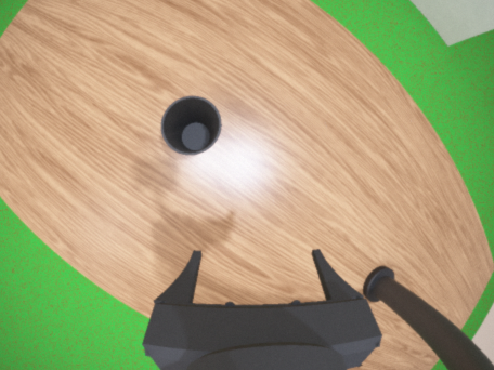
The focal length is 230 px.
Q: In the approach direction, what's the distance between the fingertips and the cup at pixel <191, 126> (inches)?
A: About 10 inches along the axis.
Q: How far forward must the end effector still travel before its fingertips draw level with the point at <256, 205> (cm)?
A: 22 centimetres more.
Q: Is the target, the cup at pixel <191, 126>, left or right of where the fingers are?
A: Looks like left.
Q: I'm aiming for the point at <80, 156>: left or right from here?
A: I'm going with left.
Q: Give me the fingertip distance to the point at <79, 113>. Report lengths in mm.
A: Distance is 399 millimetres.
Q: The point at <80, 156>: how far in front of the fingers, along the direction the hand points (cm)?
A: 21 centimetres or so.
